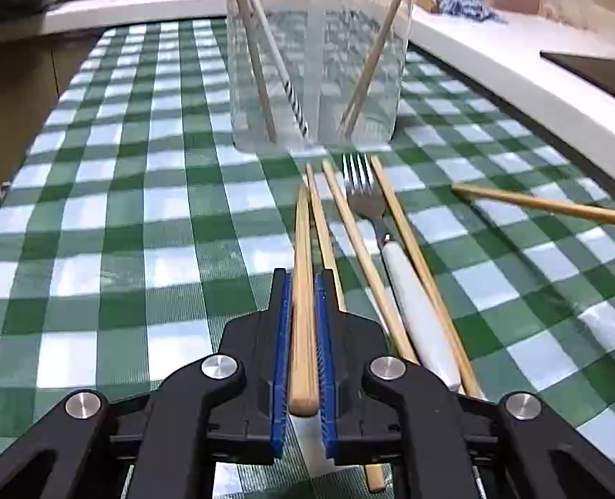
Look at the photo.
Q: Is a green checked tablecloth in the frame?
A: yes
Q: whether pixel (540, 181) is farther from the viewer than pixel (153, 46)
A: no
Q: Find the white striped utensil and give the pixel.
A: (285, 79)
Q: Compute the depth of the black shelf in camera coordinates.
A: no black shelf visible
